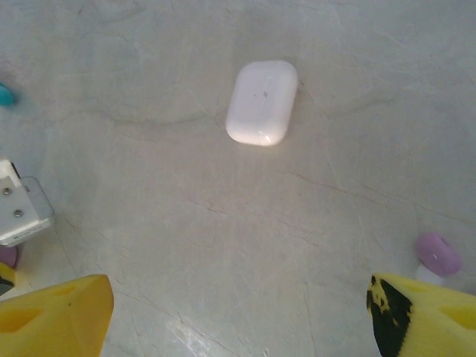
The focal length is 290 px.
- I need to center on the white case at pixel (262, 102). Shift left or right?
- Confirmed: right.
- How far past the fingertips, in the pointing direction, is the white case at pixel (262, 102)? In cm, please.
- Still 12.6cm.
